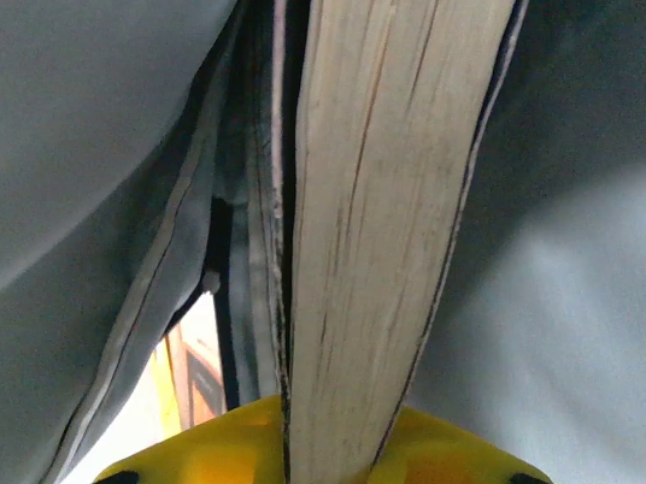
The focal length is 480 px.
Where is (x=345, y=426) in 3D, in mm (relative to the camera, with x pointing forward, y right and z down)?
(61, 3, 24)

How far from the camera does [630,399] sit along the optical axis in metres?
0.14

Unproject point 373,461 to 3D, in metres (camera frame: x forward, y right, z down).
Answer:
(0.067, 0.007, 0.031)

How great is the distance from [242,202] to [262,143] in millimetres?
27

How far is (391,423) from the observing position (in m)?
0.07

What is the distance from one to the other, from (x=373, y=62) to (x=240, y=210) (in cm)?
14.3

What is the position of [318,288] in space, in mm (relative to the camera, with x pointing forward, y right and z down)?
(54, 0, 5)

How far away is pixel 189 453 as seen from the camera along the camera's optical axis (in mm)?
71

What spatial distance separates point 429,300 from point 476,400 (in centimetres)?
15.6

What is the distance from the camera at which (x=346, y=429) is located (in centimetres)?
6.1

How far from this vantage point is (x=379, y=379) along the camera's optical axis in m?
0.06

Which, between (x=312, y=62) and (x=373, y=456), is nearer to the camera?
(x=312, y=62)

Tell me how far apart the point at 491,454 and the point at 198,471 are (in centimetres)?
4.4

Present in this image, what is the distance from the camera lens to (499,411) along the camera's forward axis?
0.608 ft

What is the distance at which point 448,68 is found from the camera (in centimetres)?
5.0

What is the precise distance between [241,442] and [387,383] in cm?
2.7

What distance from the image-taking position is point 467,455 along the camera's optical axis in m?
0.07

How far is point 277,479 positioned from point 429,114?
0.177 feet

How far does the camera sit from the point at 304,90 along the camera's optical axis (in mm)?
48
